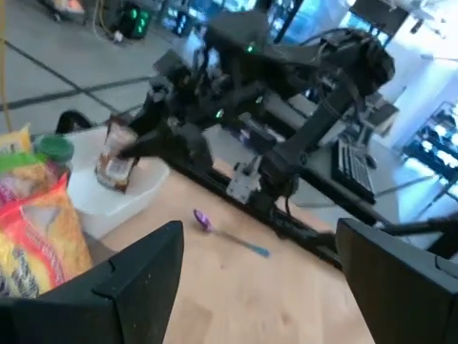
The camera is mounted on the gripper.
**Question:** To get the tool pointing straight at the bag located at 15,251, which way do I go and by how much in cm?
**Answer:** left: 19.8 cm; down: 9.9 cm

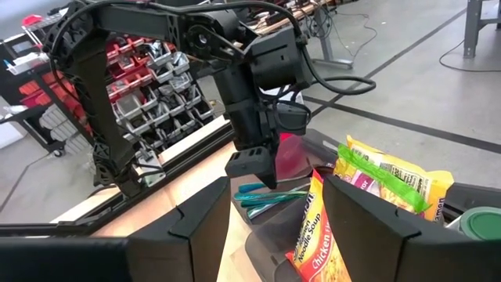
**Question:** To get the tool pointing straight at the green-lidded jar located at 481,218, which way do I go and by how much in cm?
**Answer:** right: 18.7 cm; down: 8.1 cm

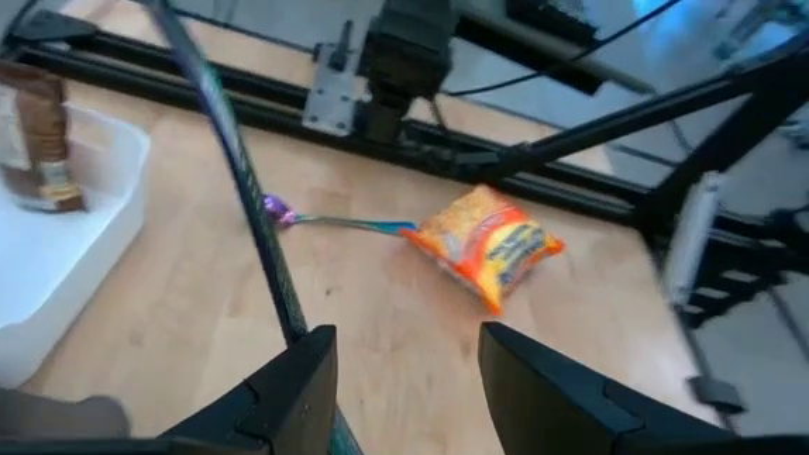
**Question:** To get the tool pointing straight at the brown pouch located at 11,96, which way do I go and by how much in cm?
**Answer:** left: 23.5 cm; up: 5.4 cm

